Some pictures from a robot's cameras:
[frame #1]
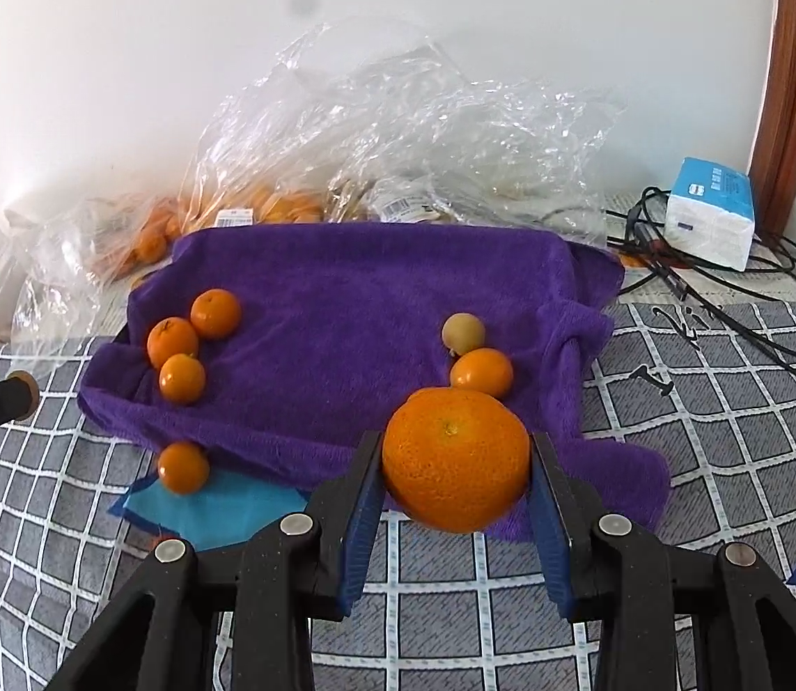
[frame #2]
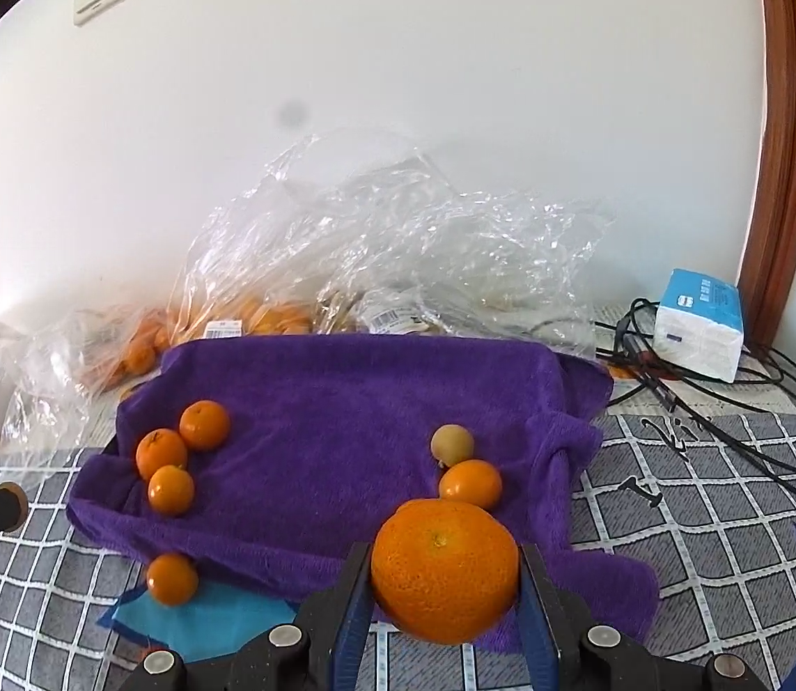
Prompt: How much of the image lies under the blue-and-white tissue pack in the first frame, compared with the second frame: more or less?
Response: more

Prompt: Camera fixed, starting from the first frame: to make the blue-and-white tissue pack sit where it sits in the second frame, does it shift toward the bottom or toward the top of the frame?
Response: toward the bottom

